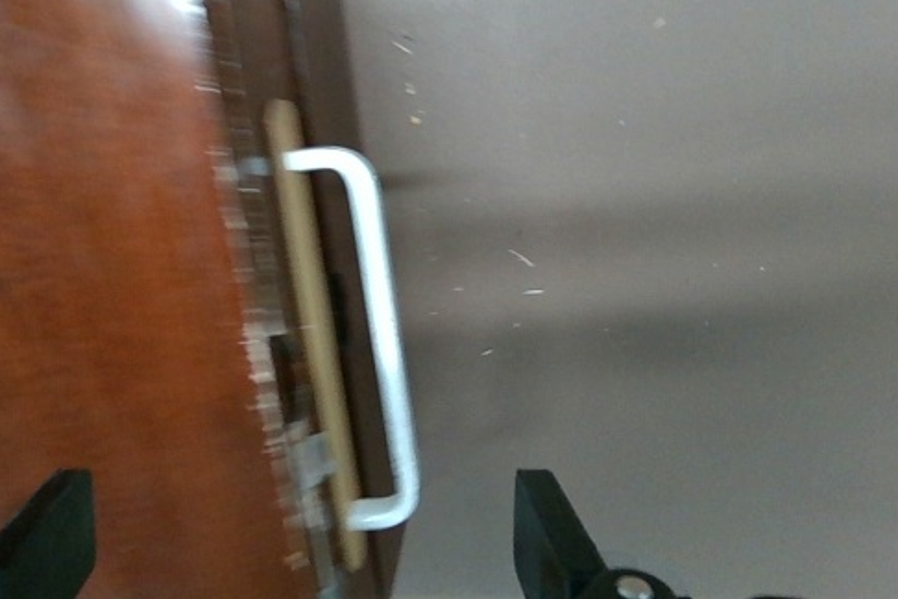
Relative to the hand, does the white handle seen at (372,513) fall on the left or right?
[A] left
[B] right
B
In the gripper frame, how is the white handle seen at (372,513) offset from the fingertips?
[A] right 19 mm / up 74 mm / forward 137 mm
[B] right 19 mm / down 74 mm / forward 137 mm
B
